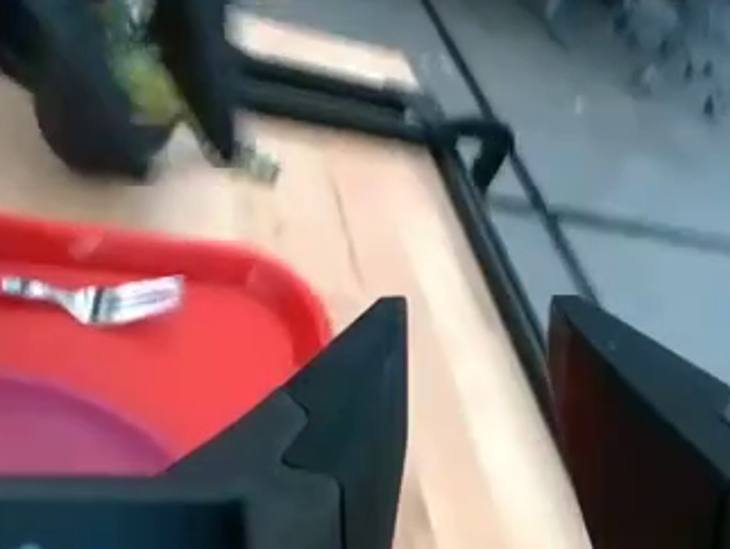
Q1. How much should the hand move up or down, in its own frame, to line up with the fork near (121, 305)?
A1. Down 0.151 metres.

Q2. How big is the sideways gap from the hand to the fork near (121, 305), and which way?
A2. Left 0.176 metres.

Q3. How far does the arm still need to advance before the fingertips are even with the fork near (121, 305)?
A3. Approx. 0.281 metres.

